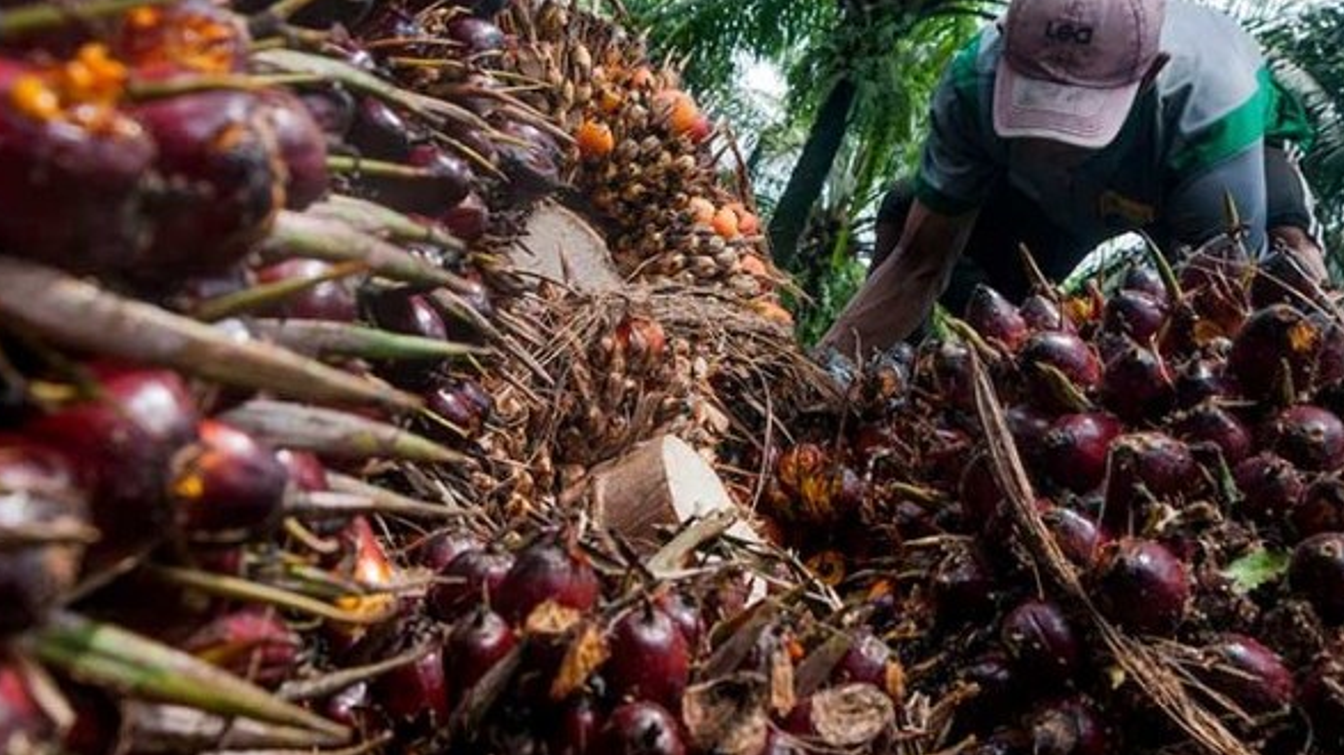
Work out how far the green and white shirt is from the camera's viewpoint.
Roughly 2.94 meters
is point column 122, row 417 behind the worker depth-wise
No
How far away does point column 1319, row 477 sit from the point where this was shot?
Roughly 2.05 meters
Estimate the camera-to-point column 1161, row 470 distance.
Roughly 2.06 meters
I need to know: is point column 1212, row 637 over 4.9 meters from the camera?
No
